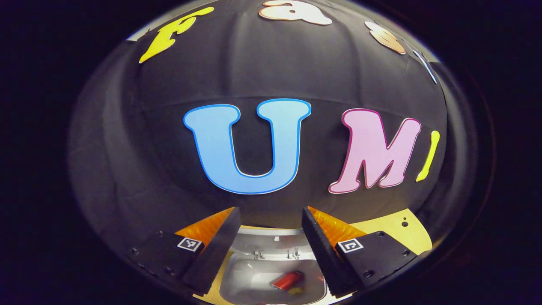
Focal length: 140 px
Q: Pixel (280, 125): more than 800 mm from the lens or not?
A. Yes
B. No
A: B
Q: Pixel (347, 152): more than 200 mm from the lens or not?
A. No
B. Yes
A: B
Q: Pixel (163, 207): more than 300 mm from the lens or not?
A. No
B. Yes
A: B
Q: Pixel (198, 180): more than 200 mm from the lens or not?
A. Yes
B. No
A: A
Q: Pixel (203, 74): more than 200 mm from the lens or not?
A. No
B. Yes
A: B
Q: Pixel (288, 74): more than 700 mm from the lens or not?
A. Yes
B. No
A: B
